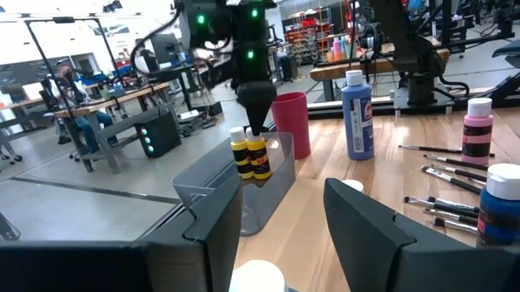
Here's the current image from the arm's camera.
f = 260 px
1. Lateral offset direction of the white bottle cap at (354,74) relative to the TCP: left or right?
The side of the gripper that the white bottle cap at (354,74) is on is the right.
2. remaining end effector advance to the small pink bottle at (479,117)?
The fingertips would draw level with the small pink bottle at (479,117) after a forward move of 0.273 m.
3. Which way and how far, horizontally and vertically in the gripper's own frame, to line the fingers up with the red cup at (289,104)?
The sideways and vertical offset from the gripper's axis to the red cup at (289,104) is 0.042 m to the right and 0.038 m down.
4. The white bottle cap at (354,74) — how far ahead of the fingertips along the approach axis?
Measured along the approach axis, the fingertips are short of the white bottle cap at (354,74) by 0.380 m.
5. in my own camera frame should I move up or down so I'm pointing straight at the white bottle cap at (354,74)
For the fingers to point right at the white bottle cap at (354,74), the wrist-cam view says move up.
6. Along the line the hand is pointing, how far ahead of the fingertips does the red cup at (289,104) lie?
The fingertips would draw level with the red cup after a forward move of 0.412 m.
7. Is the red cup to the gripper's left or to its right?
The side of the gripper that the red cup is on is the right.
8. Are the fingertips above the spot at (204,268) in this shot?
Yes.
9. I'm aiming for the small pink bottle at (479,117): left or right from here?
To center on the small pink bottle at (479,117), the arm must translate right.
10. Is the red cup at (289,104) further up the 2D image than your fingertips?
Yes.
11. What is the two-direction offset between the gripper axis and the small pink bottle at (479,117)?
The alignment correction needed for the small pink bottle at (479,117) in the gripper's own frame is 0.303 m to the right and 0.030 m down.
